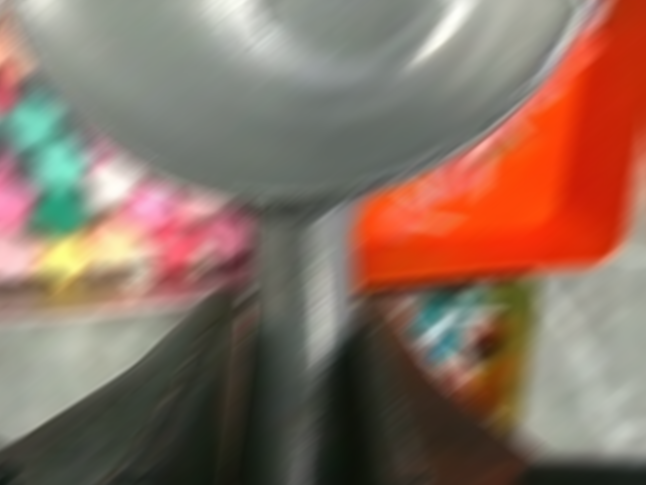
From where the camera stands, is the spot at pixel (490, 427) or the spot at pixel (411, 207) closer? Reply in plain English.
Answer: Measured from the camera, the closer of the spot at pixel (490, 427) and the spot at pixel (411, 207) is the spot at pixel (490, 427).
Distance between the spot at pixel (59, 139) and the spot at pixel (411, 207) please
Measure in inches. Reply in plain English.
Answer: The segment joining the spot at pixel (59, 139) and the spot at pixel (411, 207) has a length of 7.1 inches.
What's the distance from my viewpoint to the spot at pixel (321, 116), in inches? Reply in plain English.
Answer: By my estimate, the spot at pixel (321, 116) is 4.9 inches from the camera.
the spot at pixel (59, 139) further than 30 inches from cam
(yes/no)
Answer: No
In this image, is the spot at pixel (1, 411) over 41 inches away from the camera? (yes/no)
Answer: No
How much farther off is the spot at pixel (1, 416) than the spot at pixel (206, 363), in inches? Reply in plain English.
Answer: The camera's distance to the spot at pixel (1, 416) is greater than its distance to the spot at pixel (206, 363) by 12.6 inches.
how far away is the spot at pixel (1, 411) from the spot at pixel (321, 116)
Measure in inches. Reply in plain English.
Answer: Taking depth into account, the spot at pixel (321, 116) and the spot at pixel (1, 411) are 14.0 inches apart.
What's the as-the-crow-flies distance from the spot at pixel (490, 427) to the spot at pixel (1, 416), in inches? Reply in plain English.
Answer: The spot at pixel (490, 427) and the spot at pixel (1, 416) sit about 15.2 inches from each other.
